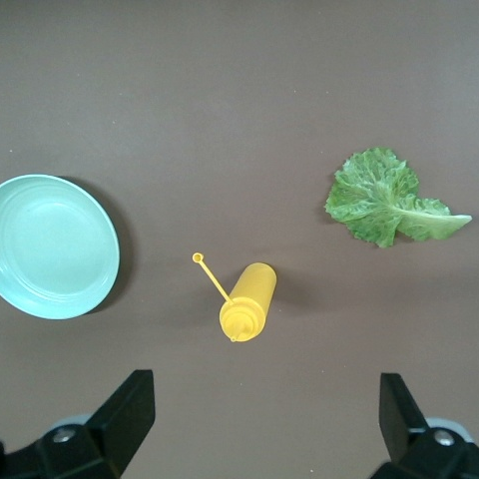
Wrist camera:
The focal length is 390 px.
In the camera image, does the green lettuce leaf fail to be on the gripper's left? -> yes
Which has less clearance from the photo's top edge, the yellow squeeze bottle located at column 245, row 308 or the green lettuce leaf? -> the green lettuce leaf
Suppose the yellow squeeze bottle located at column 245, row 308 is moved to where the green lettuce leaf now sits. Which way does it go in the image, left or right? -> right
